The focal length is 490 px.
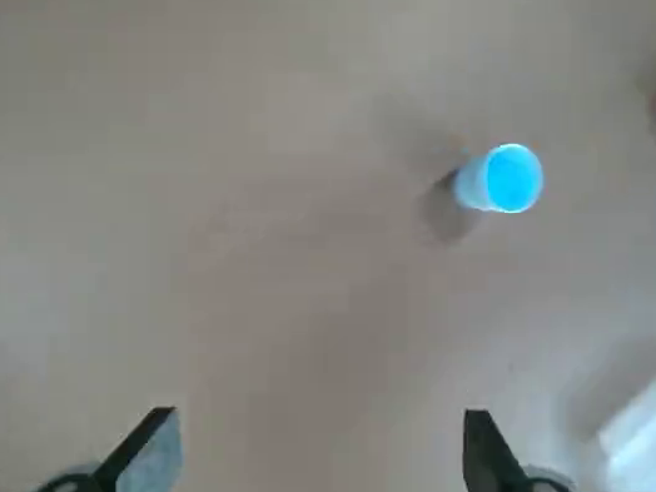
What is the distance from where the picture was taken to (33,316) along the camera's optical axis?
1.601 ft

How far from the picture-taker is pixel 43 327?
49.1 centimetres

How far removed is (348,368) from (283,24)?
0.40 meters

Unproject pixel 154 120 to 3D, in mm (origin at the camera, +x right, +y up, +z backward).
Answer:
(-179, 129, -513)

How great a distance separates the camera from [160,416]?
135mm

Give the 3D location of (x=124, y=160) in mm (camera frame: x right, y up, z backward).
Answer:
(-207, 87, -507)

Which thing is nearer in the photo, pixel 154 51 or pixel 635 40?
pixel 154 51

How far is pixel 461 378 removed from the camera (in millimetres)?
622

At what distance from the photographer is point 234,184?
53.7 centimetres

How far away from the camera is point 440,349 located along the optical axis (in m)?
0.61

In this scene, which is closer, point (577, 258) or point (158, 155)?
point (158, 155)

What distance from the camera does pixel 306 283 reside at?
56.2cm

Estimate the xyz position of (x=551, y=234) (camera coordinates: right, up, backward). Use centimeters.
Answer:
(30.7, 1.5, -65.3)

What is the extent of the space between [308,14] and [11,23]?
29.2 cm

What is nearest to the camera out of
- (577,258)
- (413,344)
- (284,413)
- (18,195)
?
(18,195)

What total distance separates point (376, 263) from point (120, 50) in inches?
13.96

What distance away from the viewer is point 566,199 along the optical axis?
2.159ft

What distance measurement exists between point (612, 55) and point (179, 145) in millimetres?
601

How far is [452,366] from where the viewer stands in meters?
0.62

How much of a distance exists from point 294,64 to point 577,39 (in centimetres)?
40.2

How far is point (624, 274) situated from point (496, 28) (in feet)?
1.30

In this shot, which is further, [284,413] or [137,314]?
[284,413]

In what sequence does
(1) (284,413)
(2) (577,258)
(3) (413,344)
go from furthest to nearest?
(2) (577,258)
(3) (413,344)
(1) (284,413)
